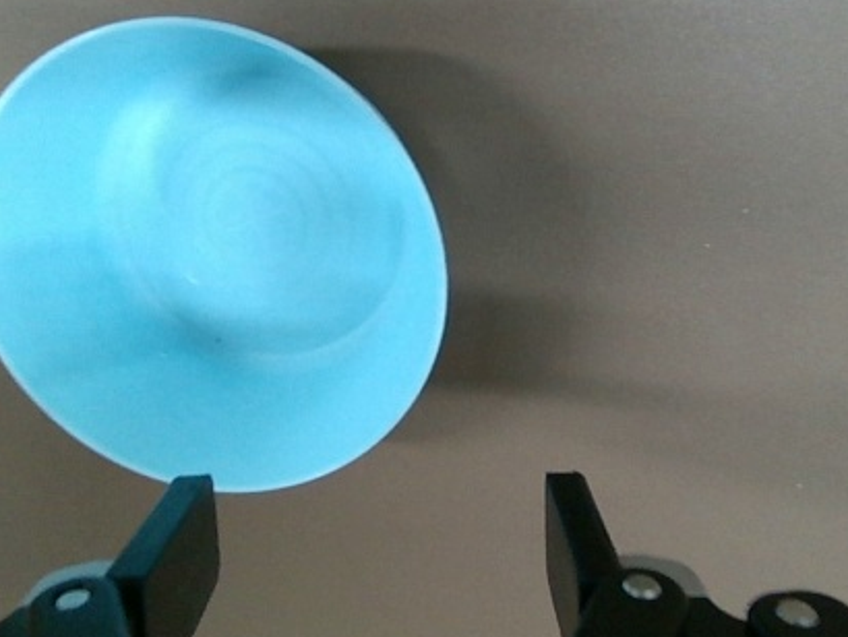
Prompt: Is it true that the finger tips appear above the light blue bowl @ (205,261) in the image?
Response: No.

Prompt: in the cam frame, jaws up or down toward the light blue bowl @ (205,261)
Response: Up, as the camera sees it.

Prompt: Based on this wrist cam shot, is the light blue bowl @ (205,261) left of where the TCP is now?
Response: Yes

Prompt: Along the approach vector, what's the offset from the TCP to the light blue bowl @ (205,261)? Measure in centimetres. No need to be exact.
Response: Approx. 9 centimetres.

